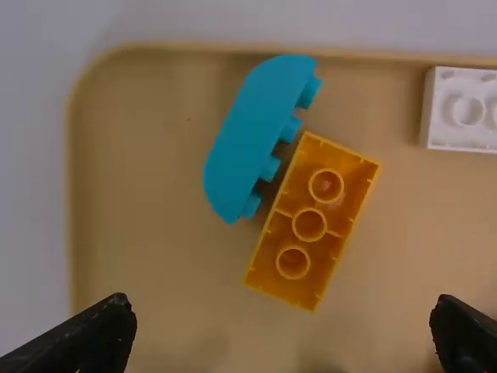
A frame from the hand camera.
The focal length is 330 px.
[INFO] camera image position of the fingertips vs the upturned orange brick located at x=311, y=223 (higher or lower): lower
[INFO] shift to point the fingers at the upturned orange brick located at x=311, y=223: right: 1.2cm / up: 0.4cm
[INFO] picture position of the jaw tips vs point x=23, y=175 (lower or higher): lower
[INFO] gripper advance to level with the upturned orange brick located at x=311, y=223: 4.2cm
